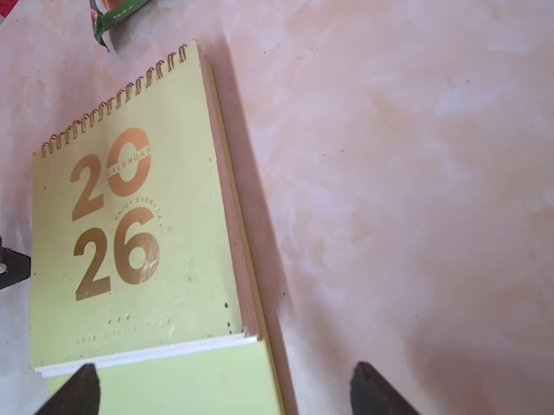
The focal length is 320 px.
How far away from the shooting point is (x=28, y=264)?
0.189 metres

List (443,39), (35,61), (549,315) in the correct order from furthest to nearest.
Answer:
(35,61)
(443,39)
(549,315)

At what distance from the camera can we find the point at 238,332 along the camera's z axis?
12.8cm

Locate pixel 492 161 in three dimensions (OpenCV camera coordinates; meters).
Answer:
(0.070, -0.014, 0.121)

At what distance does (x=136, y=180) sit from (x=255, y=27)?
96 millimetres

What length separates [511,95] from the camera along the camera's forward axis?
123mm

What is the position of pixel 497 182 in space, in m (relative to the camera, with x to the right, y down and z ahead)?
(0.070, -0.008, 0.120)

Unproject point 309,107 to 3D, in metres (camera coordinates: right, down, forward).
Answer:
(0.013, -0.041, 0.146)

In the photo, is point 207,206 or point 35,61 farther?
point 35,61

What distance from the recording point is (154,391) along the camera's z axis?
0.154 metres

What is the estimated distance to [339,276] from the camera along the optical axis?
133 millimetres

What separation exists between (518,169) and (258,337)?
0.344 ft

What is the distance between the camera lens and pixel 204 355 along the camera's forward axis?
5.78 inches

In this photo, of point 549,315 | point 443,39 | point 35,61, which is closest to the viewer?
point 549,315

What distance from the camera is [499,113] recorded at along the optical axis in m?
0.123

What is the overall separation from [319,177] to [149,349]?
0.106 meters

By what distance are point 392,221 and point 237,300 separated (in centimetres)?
6.5

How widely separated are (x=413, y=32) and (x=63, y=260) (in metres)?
0.207

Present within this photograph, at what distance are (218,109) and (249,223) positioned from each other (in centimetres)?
5.6

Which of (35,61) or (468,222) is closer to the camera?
(468,222)

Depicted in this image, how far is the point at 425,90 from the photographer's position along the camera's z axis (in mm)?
132

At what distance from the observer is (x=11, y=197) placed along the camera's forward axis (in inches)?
9.05

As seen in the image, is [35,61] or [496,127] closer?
[496,127]
